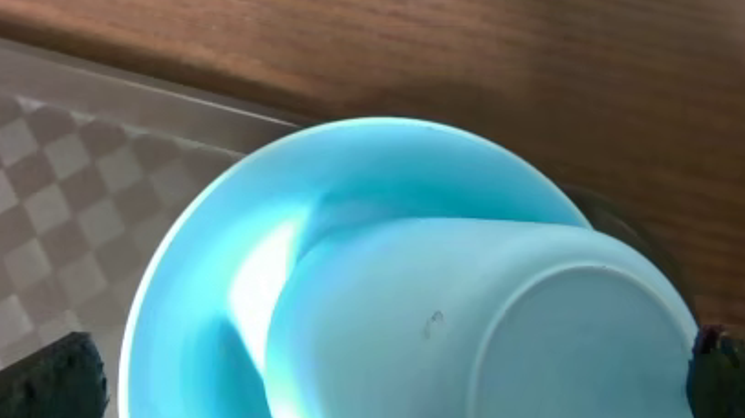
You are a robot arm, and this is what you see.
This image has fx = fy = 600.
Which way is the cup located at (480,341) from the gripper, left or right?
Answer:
Should be right.
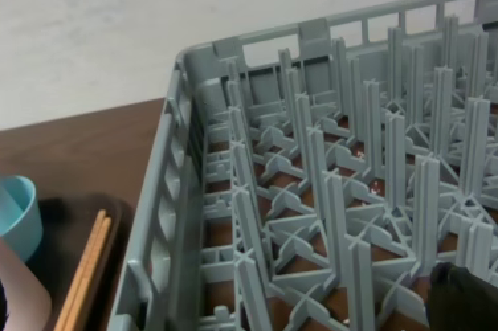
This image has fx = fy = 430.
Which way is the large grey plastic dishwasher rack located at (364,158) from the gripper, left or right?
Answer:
Should be right.
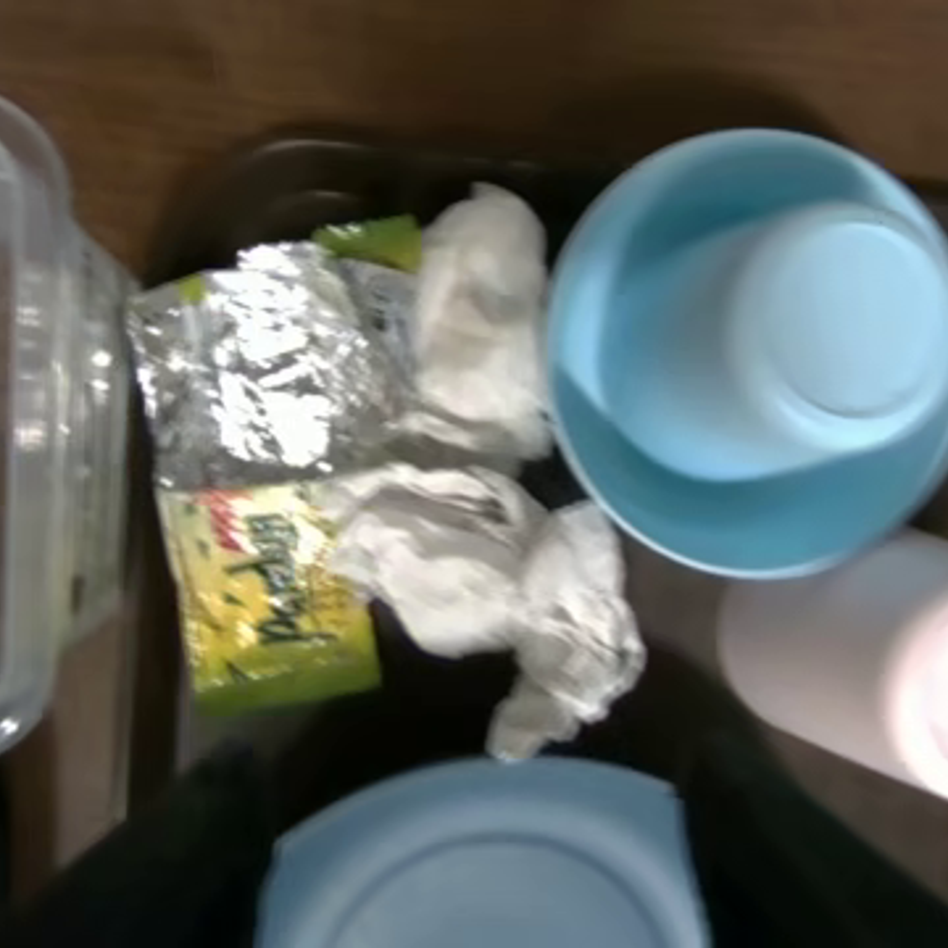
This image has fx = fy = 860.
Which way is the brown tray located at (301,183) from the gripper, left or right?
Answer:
Should be left.
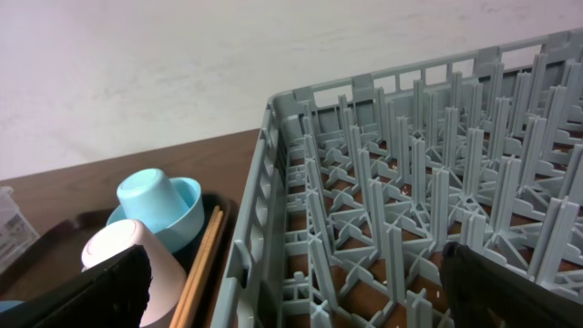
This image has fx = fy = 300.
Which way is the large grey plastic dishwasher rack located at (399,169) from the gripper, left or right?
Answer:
Should be right.
